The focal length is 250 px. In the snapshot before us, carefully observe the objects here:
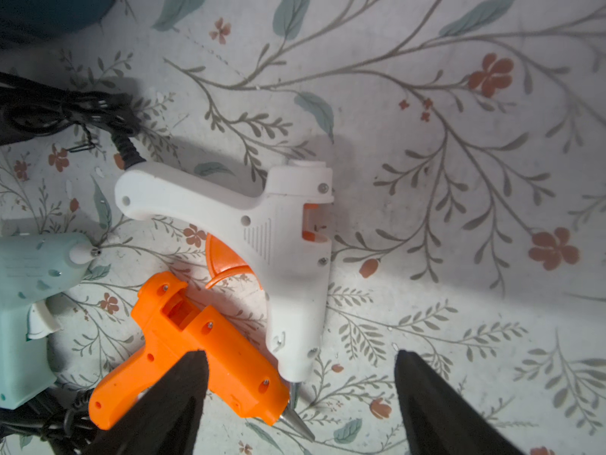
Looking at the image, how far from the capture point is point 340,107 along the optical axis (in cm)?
12.3

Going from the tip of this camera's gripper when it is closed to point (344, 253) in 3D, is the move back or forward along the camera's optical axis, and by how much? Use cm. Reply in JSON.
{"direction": "forward", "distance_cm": 4.2}

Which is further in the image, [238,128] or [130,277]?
[130,277]

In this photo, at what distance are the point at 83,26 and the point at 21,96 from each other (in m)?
0.05

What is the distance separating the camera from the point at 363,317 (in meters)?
0.14

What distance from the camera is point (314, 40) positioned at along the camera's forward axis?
0.391 ft

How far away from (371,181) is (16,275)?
0.22 meters

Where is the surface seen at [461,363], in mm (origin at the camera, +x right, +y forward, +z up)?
(84, 136, -67)

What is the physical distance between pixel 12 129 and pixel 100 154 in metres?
0.04

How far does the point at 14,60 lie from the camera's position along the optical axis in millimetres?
157

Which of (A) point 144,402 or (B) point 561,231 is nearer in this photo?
(A) point 144,402

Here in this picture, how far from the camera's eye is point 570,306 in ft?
0.39

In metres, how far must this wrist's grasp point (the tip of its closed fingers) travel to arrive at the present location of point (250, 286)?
0.07

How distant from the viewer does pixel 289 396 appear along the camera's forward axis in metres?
0.15

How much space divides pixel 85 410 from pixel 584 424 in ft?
1.01

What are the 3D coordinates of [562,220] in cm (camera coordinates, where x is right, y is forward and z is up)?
(11.4, 11.3, 0.3)

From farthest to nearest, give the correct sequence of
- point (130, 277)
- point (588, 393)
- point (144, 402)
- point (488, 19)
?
point (130, 277)
point (588, 393)
point (488, 19)
point (144, 402)

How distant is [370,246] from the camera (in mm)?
134

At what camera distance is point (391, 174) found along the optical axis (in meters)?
0.12

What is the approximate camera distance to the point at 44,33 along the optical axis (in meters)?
0.13

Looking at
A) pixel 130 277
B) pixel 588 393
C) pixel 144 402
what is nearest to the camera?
pixel 144 402

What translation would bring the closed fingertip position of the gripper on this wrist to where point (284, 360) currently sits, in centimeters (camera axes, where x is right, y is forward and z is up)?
(-0.9, 3.6, -1.5)

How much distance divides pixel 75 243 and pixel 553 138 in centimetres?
25.6

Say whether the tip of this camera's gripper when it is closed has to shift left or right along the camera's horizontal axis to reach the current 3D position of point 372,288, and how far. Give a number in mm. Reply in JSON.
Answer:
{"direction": "right", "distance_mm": 38}

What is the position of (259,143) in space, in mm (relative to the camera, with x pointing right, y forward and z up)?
(-23, 135, 42)

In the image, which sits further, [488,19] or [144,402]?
[488,19]

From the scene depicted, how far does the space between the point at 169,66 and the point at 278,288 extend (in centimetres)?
12.6
